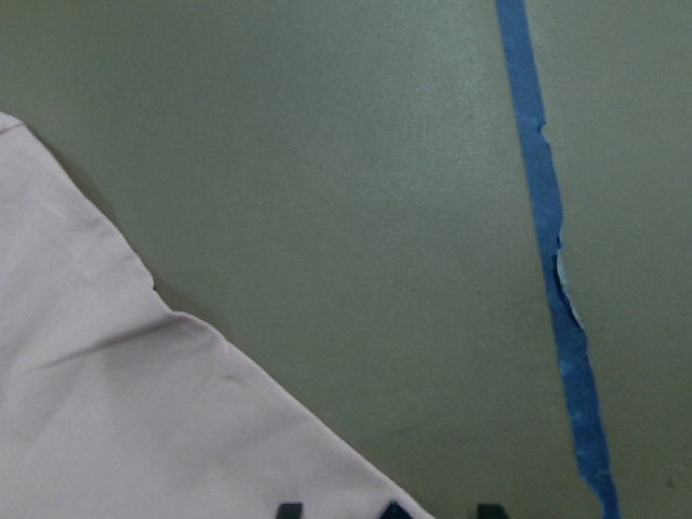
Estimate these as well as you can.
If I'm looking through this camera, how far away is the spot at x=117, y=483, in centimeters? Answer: It's roughly 17.2 cm from the lens.
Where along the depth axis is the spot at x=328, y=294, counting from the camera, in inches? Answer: Somewhere near 6.9 in.
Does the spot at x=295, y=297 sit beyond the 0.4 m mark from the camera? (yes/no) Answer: no
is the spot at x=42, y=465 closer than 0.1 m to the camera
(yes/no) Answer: no
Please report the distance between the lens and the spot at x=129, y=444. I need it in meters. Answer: The spot at x=129, y=444 sits about 0.174 m away.
